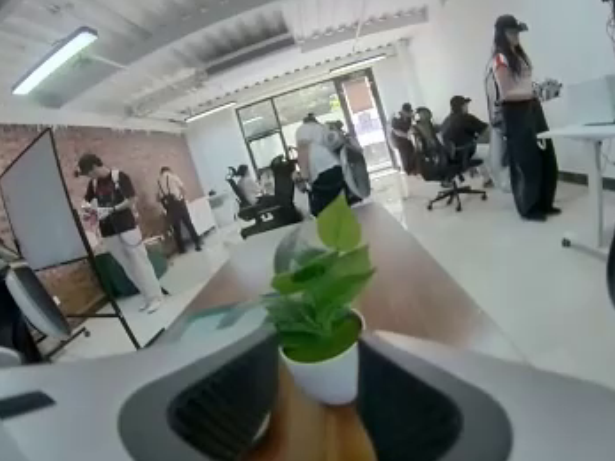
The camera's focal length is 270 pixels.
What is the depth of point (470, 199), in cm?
292.2
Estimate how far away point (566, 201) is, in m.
2.024
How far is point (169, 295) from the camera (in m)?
2.715
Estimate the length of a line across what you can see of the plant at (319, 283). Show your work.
Physical size ~ 17.7 cm
Endpoints: (301, 360), (340, 196)
Size in the image = sqrt((340 - 301)**2 + (360 - 196)**2) = 169 px
